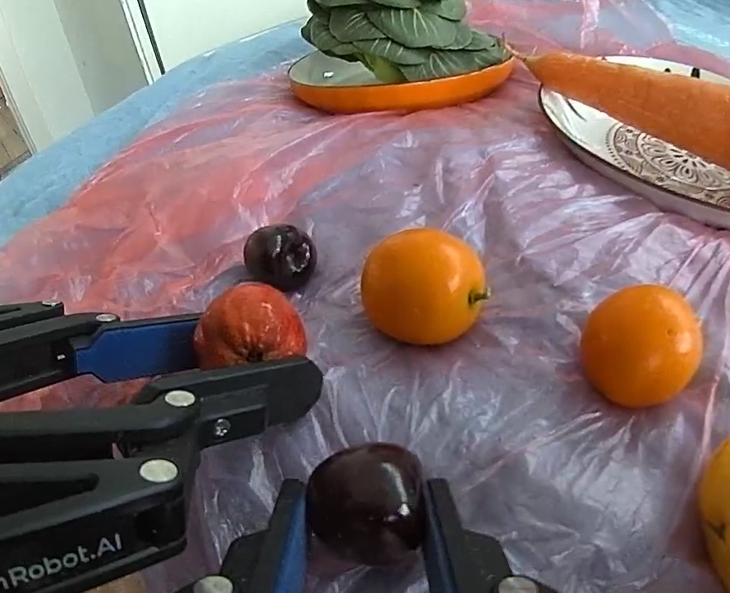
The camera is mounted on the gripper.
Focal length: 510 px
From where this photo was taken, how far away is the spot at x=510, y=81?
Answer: That's 33.8 cm.
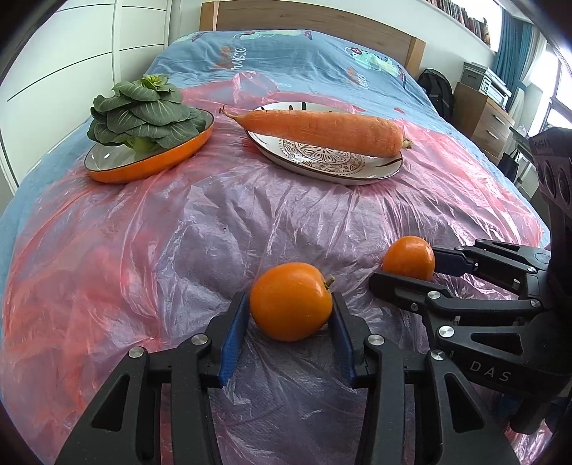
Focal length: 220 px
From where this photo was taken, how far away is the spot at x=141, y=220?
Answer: That's 12.5 cm.
